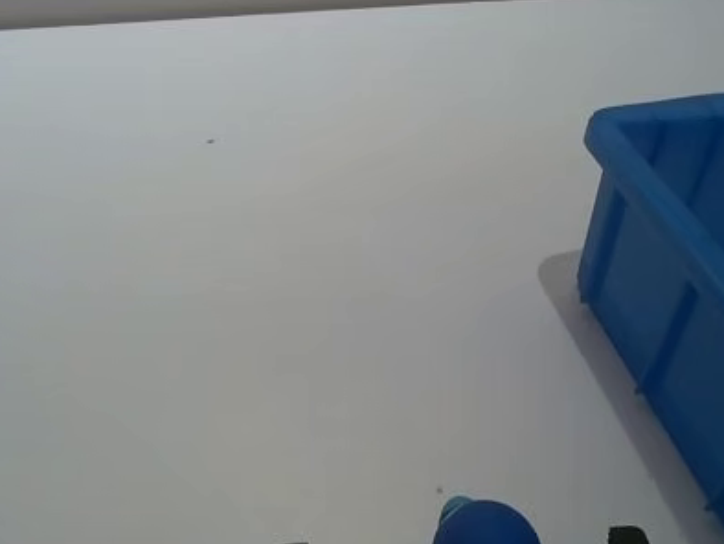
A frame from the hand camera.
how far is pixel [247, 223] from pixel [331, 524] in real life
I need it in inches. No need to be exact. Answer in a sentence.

distance from pixel [331, 524] to pixel [247, 223] is roughly 5 inches

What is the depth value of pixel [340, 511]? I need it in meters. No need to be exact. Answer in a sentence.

Pixel [340, 511] appears at a camera distance of 0.21 meters.

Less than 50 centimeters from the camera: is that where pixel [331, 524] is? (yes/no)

Yes

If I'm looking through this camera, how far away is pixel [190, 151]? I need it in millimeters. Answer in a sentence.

In this image, the depth of pixel [190, 151] is roughly 337 millimeters.

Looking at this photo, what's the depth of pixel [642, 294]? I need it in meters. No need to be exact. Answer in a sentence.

The distance from the camera to pixel [642, 294] is 0.23 meters.

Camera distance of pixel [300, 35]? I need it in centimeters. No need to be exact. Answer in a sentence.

The camera sees pixel [300, 35] at a depth of 43 centimeters.

